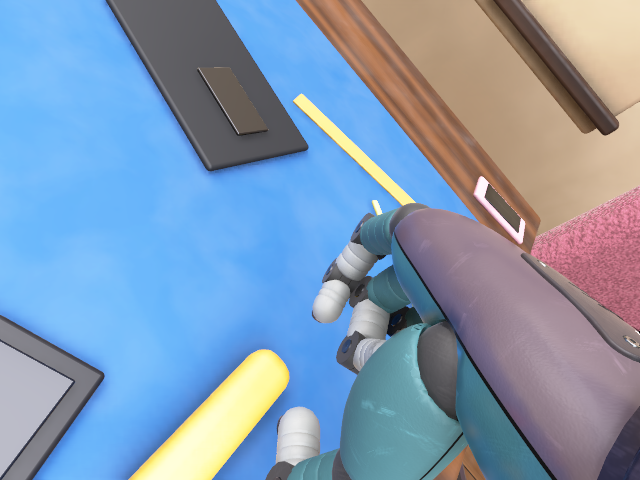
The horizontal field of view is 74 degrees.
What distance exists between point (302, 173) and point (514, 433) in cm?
27.8

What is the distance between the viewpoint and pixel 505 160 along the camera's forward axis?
4.719 feet

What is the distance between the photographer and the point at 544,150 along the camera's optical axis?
1.361 m

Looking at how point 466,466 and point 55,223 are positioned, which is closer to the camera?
point 55,223

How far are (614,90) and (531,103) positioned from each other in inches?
22.76

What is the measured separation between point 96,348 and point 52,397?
2.8cm

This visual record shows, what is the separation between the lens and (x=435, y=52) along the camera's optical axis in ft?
4.575

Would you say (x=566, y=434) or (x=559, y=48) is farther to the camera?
(x=559, y=48)

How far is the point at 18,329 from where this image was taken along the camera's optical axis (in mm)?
176

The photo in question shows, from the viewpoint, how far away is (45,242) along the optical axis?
20.2 centimetres

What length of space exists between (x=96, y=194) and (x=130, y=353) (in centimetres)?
8.8

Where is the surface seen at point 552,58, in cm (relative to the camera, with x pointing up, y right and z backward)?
(33.1, 42.5, -77.3)

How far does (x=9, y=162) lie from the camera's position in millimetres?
209

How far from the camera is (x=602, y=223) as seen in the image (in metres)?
0.746

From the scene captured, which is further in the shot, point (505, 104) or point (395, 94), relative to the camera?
point (505, 104)

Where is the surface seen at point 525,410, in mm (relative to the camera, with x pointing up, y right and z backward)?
(-29, 35, -72)

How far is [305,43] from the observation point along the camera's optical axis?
16.78 inches

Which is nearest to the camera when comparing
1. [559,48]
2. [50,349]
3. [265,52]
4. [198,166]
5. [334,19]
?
[50,349]

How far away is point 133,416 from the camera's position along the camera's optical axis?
19.0 cm

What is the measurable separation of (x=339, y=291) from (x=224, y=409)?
0.247 feet

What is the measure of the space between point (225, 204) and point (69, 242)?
9.4cm

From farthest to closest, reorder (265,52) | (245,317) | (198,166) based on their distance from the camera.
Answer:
(265,52) > (198,166) > (245,317)

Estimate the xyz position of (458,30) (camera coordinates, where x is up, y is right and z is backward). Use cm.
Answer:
(65.8, 43.5, -132.9)
